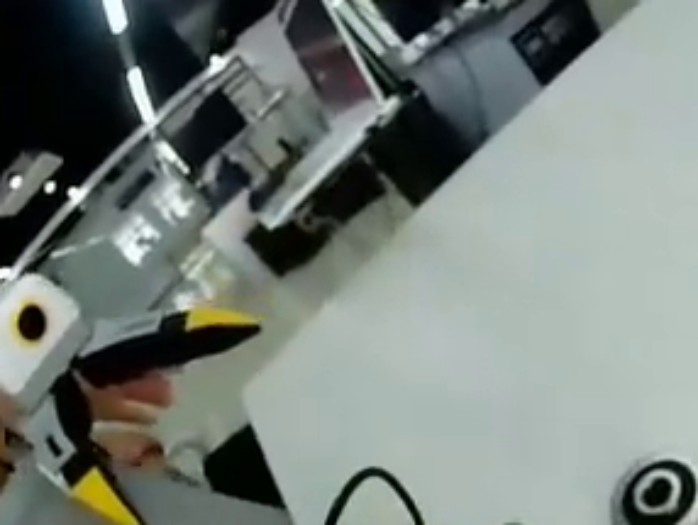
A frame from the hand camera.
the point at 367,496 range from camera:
0.30m
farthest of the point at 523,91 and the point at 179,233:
the point at 179,233
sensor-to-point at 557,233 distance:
0.38m
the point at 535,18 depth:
1.90m
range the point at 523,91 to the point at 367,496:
2.08m
